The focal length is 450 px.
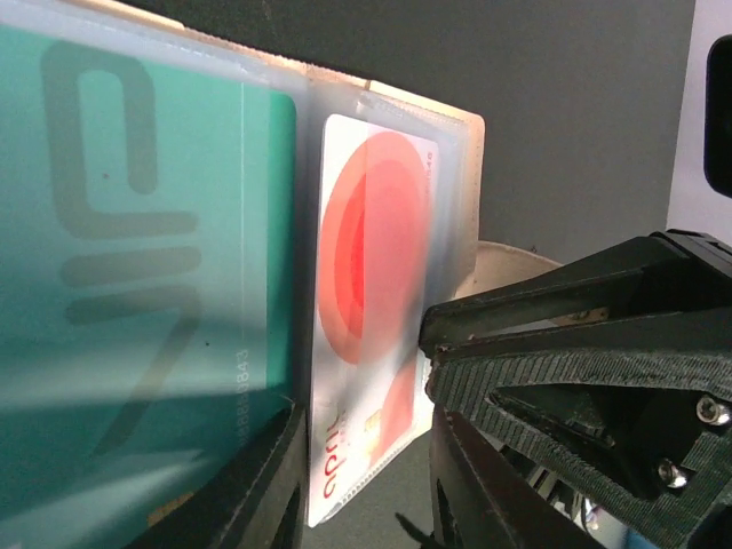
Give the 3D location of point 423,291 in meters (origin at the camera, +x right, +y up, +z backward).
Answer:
(0.016, -0.004, -0.130)

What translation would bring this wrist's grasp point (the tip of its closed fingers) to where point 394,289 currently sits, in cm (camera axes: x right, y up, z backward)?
(0.6, 3.0, -2.1)

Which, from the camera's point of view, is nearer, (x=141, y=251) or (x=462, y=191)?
(x=141, y=251)

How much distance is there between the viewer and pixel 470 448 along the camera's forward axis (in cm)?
7.3

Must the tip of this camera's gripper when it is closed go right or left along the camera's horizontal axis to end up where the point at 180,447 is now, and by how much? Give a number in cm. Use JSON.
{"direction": "left", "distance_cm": 3.2}

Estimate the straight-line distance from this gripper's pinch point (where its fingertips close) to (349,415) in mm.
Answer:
14

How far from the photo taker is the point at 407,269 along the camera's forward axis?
12.0cm

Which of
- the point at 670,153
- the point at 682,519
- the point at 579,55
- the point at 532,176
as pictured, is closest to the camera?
the point at 682,519

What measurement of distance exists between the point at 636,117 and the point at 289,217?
33.9cm

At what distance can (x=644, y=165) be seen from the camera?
374mm

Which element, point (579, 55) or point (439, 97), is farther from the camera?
point (579, 55)

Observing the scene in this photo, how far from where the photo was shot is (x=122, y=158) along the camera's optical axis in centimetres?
6.1

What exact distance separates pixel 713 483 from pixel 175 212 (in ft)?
0.430

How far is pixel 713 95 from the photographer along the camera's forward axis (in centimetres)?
11.9

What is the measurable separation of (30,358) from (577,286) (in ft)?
0.410

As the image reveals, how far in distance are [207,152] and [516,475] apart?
68 mm

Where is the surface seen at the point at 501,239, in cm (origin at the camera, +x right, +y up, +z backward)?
(5.4, 1.5, -18.0)

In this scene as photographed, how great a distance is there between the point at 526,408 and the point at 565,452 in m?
0.014

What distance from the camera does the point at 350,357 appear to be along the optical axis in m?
0.106

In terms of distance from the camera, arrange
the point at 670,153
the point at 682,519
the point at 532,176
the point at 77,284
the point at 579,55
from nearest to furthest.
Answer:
the point at 77,284
the point at 682,519
the point at 532,176
the point at 579,55
the point at 670,153

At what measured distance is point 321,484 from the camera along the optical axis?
0.104 meters

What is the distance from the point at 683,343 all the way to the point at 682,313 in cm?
1.1

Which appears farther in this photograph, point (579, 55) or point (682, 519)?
point (579, 55)

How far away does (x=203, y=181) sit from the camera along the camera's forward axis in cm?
7.1

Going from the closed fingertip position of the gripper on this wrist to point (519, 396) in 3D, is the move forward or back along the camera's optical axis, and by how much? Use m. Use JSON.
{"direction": "forward", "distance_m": 0.030}

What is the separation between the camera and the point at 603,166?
0.278 metres

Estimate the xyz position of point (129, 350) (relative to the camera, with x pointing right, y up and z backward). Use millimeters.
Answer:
(-35, -11, -66)
